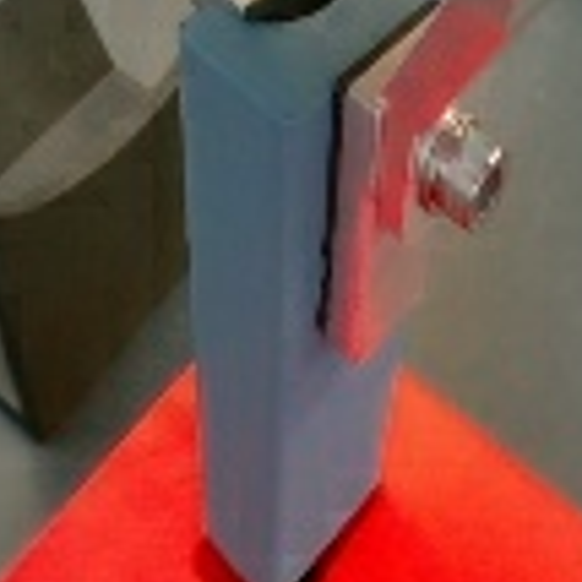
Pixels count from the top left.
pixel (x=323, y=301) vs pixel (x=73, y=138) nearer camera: pixel (x=323, y=301)
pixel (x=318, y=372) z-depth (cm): 15.6
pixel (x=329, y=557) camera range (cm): 19.6
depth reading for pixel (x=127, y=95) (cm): 35.3
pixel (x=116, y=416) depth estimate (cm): 27.7
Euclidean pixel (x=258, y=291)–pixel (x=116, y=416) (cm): 14.8
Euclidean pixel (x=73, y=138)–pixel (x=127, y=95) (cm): 2.8
